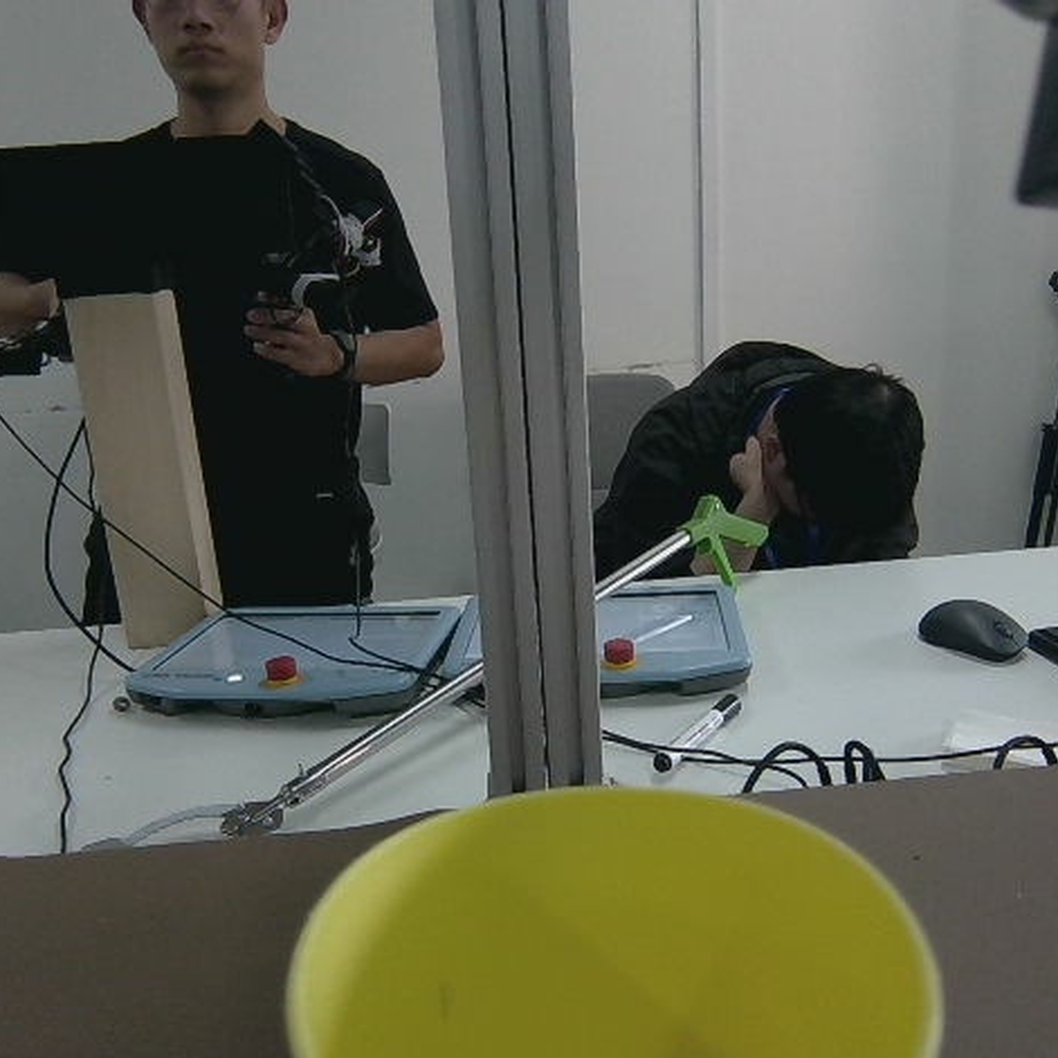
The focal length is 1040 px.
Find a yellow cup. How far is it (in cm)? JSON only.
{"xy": [605, 933], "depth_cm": 16.1}
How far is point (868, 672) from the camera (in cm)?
101.3
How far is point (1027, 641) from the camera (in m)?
1.037
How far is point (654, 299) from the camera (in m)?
2.454
